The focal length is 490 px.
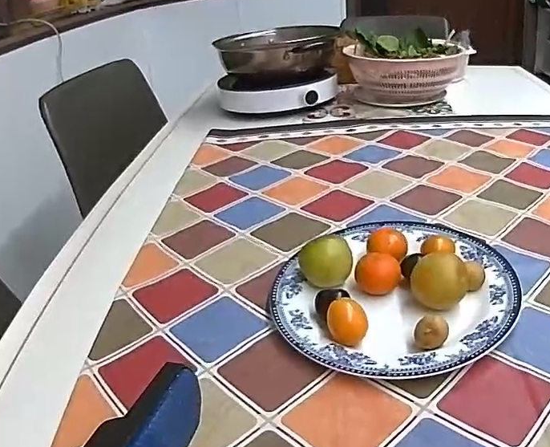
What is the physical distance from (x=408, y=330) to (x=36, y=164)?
1.20 meters

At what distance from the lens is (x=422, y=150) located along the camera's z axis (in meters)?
0.72

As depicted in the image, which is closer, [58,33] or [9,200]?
[9,200]

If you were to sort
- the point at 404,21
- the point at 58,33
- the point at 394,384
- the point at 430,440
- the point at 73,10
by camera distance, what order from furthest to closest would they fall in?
the point at 73,10, the point at 404,21, the point at 58,33, the point at 394,384, the point at 430,440

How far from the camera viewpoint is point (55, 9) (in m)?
1.63

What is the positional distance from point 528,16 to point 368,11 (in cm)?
82.3

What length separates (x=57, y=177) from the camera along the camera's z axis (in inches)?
53.42

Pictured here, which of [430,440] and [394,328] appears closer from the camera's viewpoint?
[430,440]

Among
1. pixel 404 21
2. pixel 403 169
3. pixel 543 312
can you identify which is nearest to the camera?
pixel 543 312

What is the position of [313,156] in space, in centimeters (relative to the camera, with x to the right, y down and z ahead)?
(5.8, -10.2, 74.3)

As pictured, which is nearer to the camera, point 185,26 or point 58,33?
point 58,33

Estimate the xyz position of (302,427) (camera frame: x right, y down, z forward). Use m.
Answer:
(0.015, 0.138, 0.317)

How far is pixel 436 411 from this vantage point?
308mm

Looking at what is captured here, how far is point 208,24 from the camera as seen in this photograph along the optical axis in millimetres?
2000

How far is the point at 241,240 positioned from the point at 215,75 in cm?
170.5

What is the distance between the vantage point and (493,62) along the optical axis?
7.729ft

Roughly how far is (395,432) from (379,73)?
0.71 meters

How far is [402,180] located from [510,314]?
30.4 centimetres

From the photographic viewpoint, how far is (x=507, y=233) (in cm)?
48.8

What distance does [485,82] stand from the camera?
1070 mm

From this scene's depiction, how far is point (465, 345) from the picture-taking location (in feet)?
1.12

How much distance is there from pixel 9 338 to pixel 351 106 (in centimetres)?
75.9

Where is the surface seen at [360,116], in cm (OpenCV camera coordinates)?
(15.4, -19.8, 89.0)
